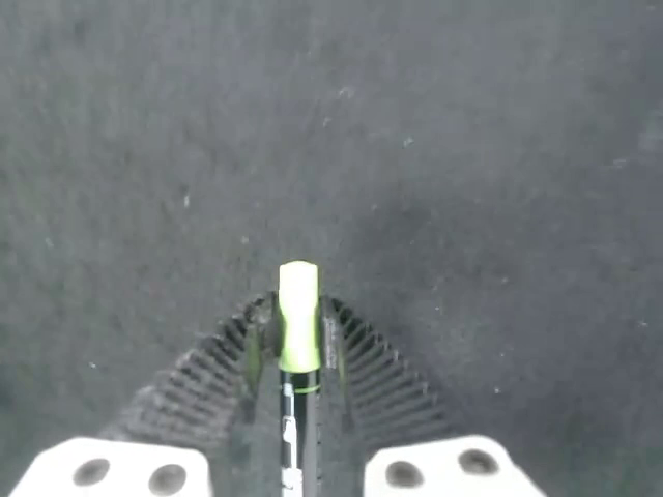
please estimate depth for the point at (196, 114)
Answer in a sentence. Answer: I'd say 14.6 centimetres.
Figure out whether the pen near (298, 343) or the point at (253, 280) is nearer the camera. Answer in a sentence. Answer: It looks like the pen near (298, 343) is nearer.
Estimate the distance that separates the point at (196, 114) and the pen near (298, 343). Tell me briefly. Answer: Just about 7.7 centimetres.
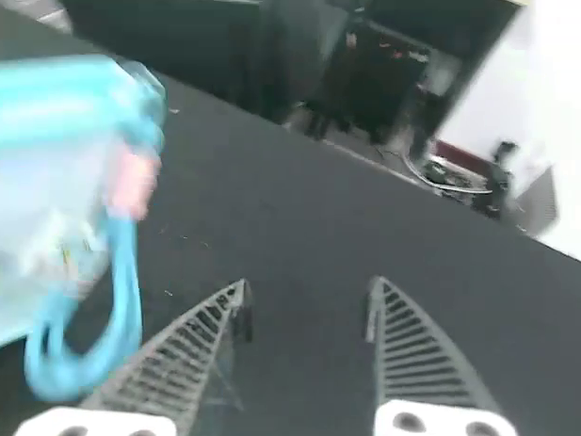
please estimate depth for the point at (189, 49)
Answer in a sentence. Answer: I'd say 73.3 centimetres.
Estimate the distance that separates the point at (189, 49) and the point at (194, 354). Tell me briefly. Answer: Just about 72.6 centimetres.
